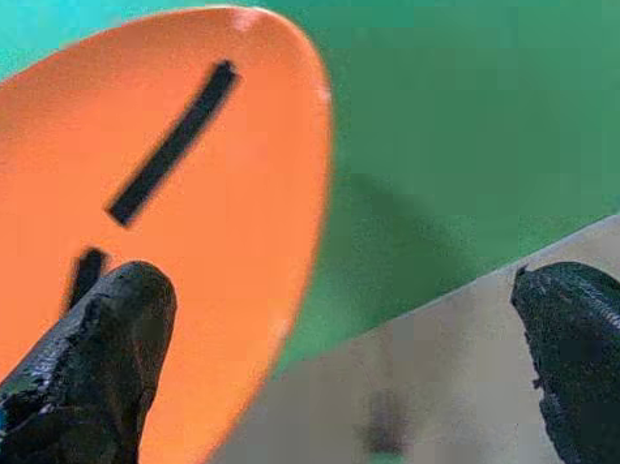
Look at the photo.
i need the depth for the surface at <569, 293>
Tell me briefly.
In camera coordinates, the surface at <569, 293> has a depth of 8.4 centimeters.
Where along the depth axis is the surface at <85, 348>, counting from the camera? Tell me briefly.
The surface at <85, 348> lies at roughly 7.0 centimeters from the camera.
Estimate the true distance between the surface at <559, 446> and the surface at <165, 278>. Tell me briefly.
The surface at <559, 446> and the surface at <165, 278> are 7.5 centimeters apart.
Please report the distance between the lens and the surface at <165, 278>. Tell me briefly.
The surface at <165, 278> is at a depth of 10.1 centimeters.
